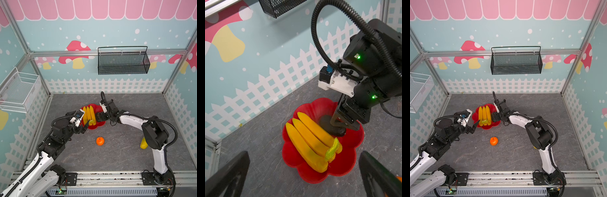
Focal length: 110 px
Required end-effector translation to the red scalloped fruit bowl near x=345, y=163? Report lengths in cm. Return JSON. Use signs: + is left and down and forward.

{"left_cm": -10.6, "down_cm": 17.5, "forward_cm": 10.9}

